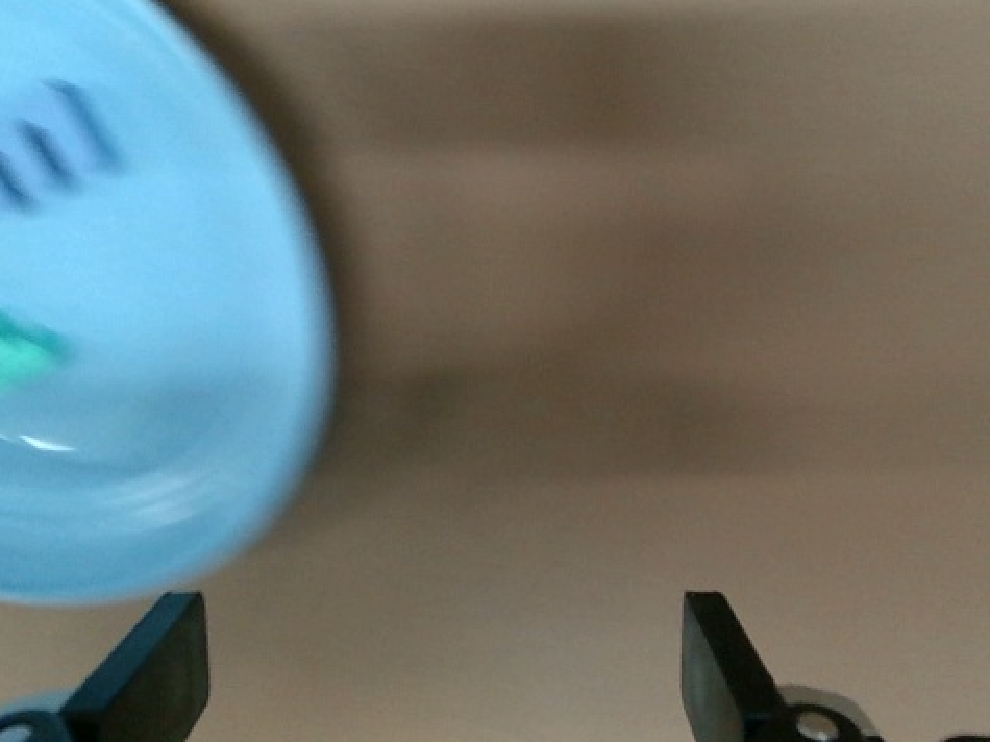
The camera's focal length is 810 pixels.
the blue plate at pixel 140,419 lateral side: Left
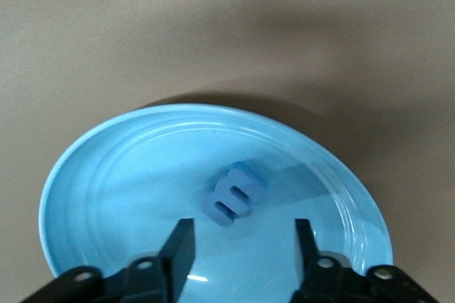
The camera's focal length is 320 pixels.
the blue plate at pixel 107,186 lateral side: Left
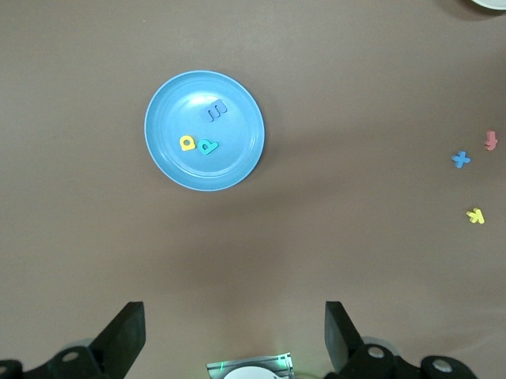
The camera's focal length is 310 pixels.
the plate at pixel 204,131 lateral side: Left
